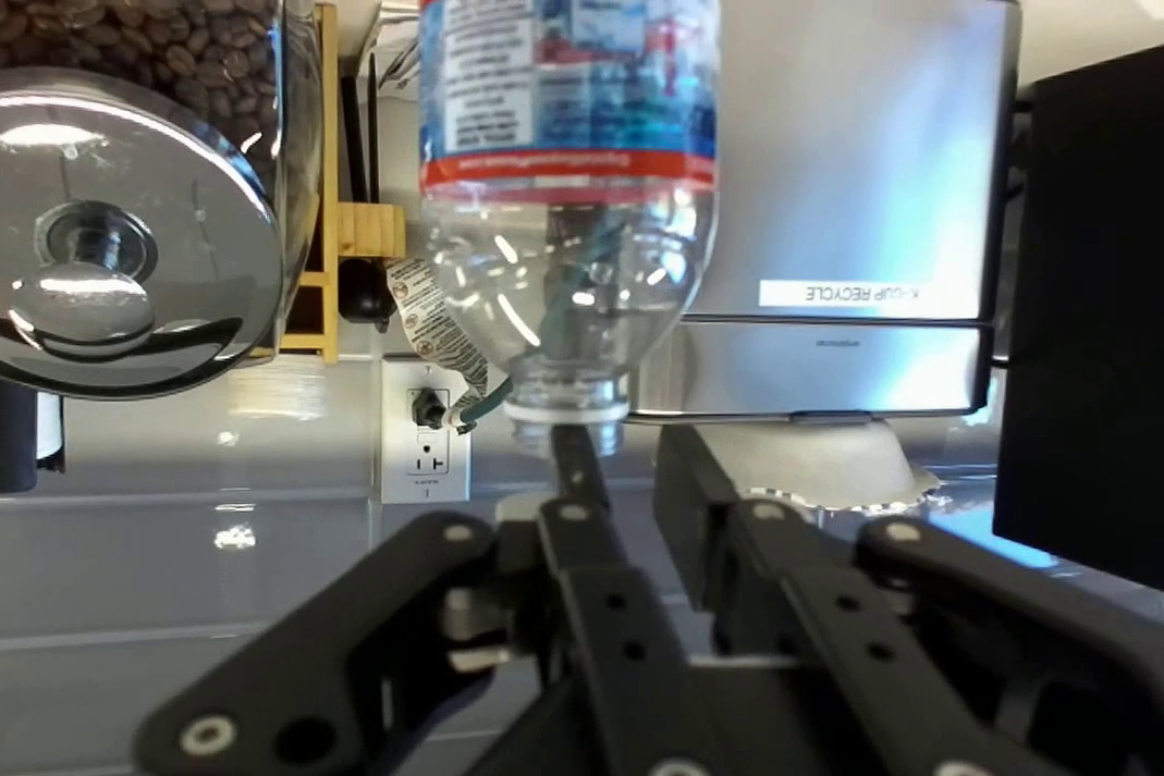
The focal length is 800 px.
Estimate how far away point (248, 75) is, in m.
0.270
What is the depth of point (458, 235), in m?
0.166
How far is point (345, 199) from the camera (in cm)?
50.4
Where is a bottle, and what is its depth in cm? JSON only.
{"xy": [568, 218], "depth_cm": 15.7}
